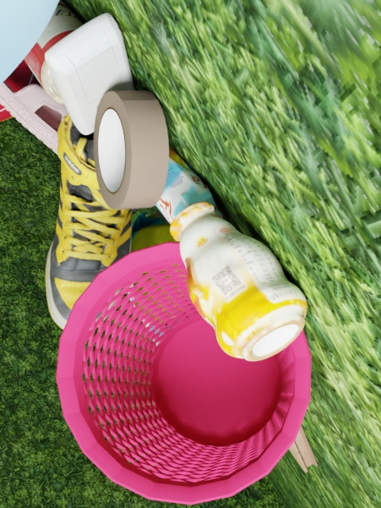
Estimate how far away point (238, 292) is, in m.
0.48
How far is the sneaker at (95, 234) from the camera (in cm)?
75.2
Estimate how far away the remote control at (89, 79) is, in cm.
62.8
